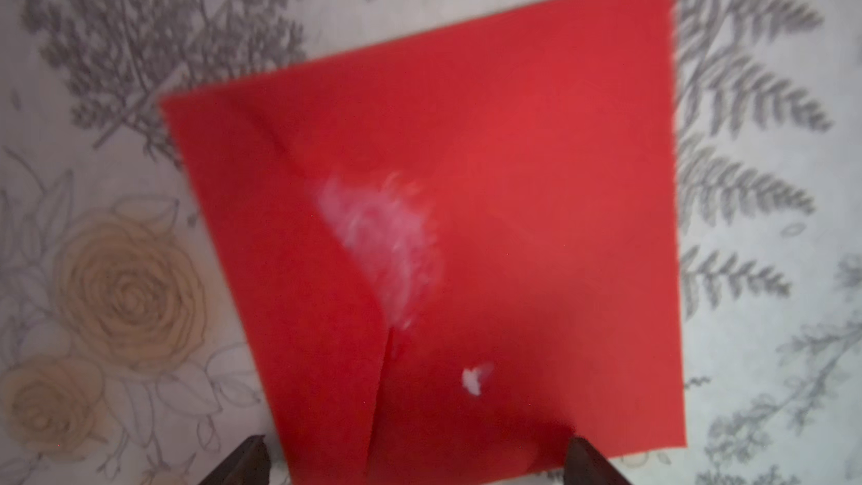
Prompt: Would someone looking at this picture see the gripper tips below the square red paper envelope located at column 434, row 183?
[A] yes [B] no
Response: A

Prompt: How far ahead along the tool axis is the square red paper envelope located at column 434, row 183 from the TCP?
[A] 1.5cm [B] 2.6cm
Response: A

